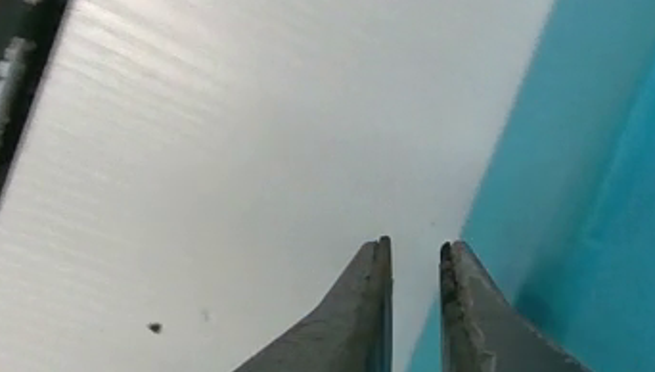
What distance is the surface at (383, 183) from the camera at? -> 195 mm
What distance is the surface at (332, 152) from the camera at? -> 192 mm
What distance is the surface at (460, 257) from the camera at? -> 130 mm
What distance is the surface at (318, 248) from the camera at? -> 199 mm
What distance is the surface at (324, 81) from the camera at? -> 188 mm
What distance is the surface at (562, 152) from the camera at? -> 150 mm
